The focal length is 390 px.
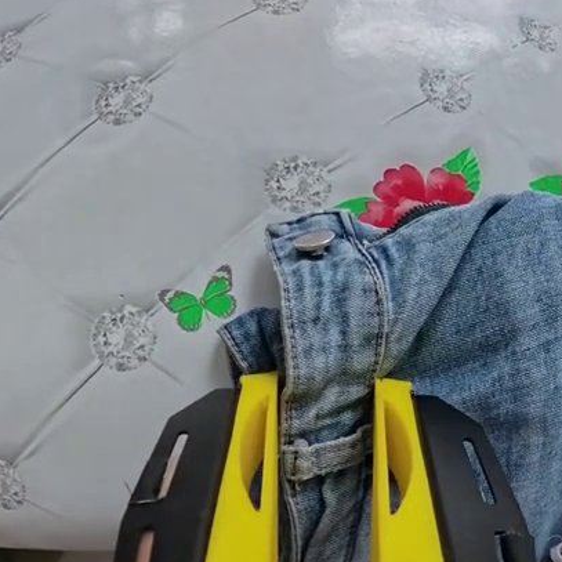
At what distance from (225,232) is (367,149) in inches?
3.97

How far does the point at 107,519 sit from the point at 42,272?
155 millimetres

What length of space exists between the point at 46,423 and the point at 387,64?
0.314 metres

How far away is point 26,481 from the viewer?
195 mm

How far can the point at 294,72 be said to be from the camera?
243 millimetres

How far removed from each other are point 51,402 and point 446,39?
0.361 m

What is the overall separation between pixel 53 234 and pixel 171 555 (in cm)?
21.5

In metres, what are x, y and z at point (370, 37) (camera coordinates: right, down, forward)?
(0.056, -0.176, 0.251)

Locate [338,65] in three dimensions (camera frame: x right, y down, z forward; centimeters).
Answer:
(3.4, -14.7, 24.6)

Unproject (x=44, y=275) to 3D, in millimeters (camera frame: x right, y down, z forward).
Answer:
(-142, -10, 216)

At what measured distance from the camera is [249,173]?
0.759 ft

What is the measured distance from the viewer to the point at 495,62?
0.836ft

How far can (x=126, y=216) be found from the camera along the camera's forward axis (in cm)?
22.4

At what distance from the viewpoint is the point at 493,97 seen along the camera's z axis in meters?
0.250

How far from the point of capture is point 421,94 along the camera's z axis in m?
0.246

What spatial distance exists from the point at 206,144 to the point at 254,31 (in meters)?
0.094

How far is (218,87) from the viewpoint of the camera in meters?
0.239

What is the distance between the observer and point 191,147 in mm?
232
